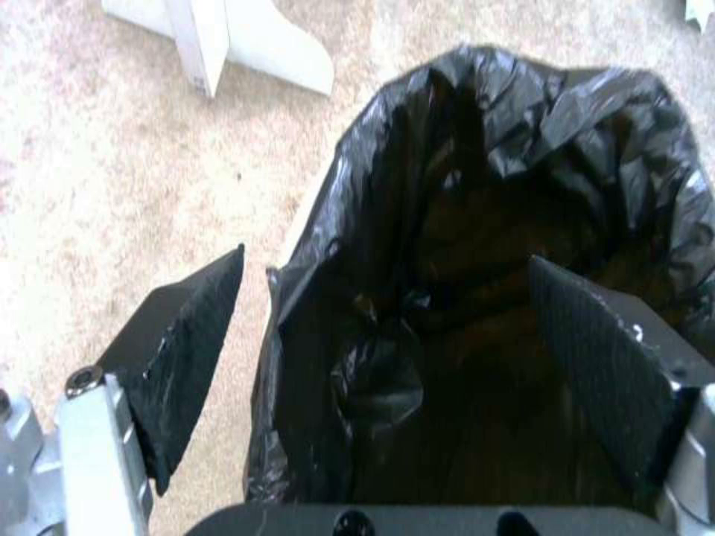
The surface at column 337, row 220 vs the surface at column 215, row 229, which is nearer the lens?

surface at column 337, row 220

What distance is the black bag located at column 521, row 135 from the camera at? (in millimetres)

193

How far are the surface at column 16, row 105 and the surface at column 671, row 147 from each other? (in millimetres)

607

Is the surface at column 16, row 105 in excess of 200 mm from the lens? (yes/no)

yes

